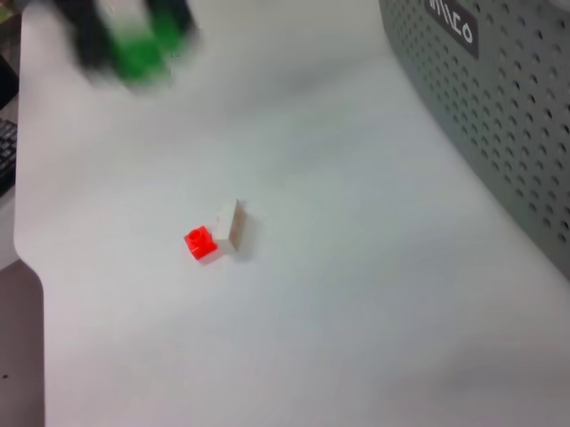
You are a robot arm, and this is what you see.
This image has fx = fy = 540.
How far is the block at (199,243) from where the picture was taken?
Measured from the camera, the block at (199,243) is 33.9 centimeters away.
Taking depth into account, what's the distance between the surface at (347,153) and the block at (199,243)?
A string stretched from the surface at (347,153) to the block at (199,243) would measure 11.5 centimeters.
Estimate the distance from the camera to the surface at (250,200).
Along the camera's viewing axis, the surface at (250,200) is 36.1 centimeters out.
